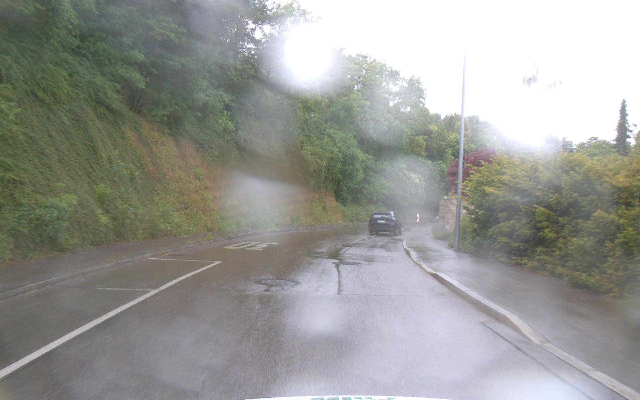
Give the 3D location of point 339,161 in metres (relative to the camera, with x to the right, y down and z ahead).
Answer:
(1.34, -3.08, 49.66)

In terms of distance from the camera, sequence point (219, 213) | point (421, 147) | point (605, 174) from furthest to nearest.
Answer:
1. point (421, 147)
2. point (219, 213)
3. point (605, 174)

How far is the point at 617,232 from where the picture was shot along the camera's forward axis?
343 inches

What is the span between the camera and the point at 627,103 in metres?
63.1

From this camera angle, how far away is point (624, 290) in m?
8.38

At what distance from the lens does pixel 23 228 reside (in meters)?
10.9

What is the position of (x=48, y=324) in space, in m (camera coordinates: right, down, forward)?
(-5.99, 2.64, 11.64)

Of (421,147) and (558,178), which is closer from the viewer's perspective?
(558,178)

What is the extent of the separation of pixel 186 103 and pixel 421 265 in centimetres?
1633

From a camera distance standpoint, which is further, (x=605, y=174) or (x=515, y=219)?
(x=515, y=219)

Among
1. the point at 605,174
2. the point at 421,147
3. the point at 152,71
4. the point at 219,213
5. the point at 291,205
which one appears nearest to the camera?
the point at 605,174

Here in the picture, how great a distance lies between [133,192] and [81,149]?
8.65 feet

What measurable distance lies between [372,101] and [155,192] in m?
50.5

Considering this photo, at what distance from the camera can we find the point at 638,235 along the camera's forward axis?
7460 mm

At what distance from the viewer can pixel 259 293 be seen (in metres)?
9.10

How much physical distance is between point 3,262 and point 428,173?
225 feet

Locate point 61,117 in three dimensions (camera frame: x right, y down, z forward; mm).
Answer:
(-7630, -2193, 15544)

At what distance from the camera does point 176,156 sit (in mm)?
23986

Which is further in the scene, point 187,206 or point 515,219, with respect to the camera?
point 187,206

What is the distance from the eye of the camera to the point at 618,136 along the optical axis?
208 feet

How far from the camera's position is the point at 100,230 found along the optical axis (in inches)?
573

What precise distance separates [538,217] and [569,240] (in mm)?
1130

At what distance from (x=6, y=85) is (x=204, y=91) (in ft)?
61.3
